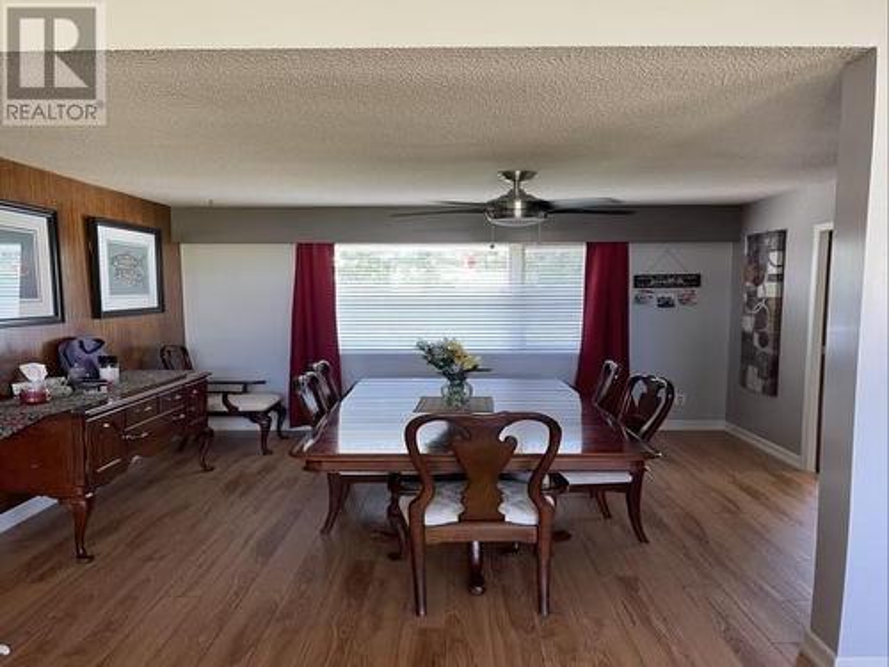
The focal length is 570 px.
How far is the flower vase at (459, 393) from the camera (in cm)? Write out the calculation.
Edge pixels: (456, 376), (456, 408)
Physical size ≈ 19.8 cm
Apparent size = 408 − 376 = 32 px
Distance from the camera = focal length × physical size ÷ apparent size = 570 × 19.8 ÷ 32 = 352.7 cm
